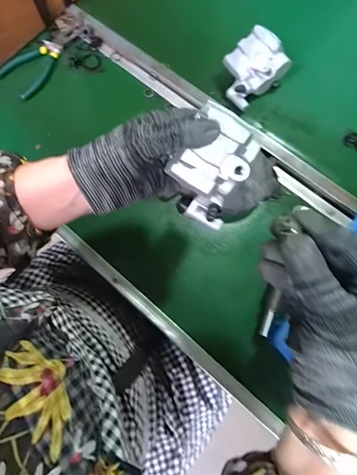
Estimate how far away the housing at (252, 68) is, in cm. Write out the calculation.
Edge pixels: (225, 95), (280, 40)
Physical span ≈ 11.7 cm
Span in pixels = √((280 − 225)² + (95 − 40)²) = 78 px
Focal length ≈ 300 px
Depth = focal length × physical span / span in pixels = 300 × 11.7 / 78 = 45.0 cm
